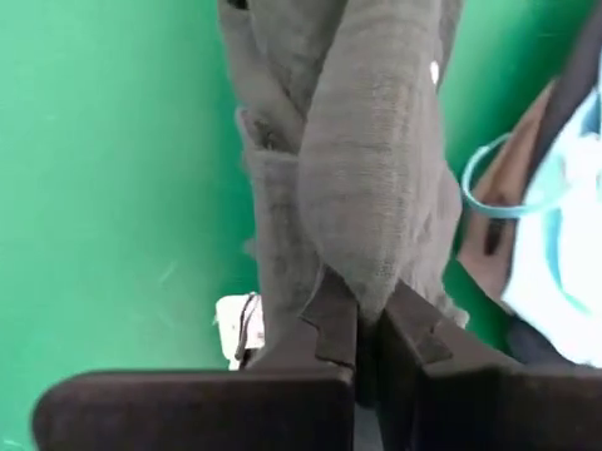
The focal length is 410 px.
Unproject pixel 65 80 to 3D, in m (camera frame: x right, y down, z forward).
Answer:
(-0.128, -0.079, 0.225)

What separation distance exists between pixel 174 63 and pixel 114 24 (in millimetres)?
37

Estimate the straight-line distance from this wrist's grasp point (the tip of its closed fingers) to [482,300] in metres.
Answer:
0.221

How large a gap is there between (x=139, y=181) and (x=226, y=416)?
22.3 cm

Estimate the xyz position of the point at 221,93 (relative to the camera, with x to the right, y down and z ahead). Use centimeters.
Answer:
(-4.7, -7.9, 24.5)

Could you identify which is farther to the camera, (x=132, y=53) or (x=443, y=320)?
(x=132, y=53)

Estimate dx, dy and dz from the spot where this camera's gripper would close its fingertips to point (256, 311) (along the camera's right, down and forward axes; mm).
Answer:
(-42, 34, 145)

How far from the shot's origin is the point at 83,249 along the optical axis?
233 millimetres

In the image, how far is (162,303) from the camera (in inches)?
9.64

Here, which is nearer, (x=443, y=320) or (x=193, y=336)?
(x=443, y=320)

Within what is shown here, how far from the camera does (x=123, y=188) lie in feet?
0.772

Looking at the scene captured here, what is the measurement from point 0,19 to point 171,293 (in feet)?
0.559

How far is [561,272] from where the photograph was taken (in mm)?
216

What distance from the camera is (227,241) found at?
0.825 feet

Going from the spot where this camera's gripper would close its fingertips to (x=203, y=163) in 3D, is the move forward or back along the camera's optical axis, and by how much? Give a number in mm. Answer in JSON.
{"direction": "forward", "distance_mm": 136}

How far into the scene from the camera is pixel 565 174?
0.693ft

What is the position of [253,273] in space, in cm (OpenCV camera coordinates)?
(-2.9, 3.0, 25.7)

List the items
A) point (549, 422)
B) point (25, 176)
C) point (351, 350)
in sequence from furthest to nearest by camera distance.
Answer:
point (25, 176) > point (351, 350) > point (549, 422)

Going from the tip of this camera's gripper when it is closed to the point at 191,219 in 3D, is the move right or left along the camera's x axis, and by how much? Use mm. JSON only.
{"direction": "left", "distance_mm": 80}

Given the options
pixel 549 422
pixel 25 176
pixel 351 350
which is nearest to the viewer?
pixel 549 422

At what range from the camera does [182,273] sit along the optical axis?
246 mm

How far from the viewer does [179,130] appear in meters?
0.241

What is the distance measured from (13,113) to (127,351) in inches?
5.71

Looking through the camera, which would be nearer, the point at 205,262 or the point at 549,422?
the point at 549,422

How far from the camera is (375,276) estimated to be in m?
0.090

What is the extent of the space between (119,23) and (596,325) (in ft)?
1.023

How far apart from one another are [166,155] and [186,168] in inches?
0.52
